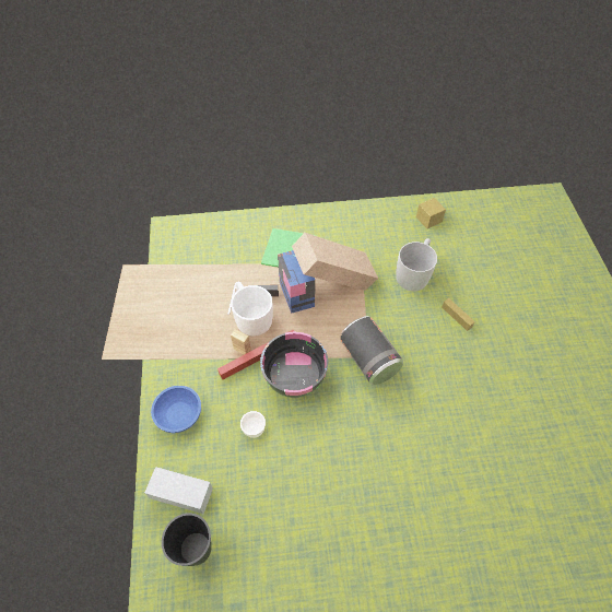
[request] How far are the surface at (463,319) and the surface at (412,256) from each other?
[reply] 17.5 cm
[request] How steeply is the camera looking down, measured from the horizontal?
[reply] 57 degrees
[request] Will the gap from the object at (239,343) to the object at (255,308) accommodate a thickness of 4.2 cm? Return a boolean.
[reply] False
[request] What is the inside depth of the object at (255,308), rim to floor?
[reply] 6.2 cm
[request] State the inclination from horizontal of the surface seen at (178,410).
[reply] 0 degrees
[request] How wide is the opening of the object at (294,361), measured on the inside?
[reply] 11.5 cm
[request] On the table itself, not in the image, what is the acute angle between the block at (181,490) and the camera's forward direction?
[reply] 75 degrees
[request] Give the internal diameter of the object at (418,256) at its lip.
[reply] 7.4 cm
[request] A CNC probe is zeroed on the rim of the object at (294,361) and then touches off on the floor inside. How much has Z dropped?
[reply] 5.0 cm
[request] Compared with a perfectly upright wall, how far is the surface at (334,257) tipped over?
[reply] 50 degrees
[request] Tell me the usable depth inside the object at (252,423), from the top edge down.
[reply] 1.9 cm
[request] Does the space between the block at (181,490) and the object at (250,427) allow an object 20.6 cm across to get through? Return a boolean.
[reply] False
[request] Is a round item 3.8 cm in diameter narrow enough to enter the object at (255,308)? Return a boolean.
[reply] True
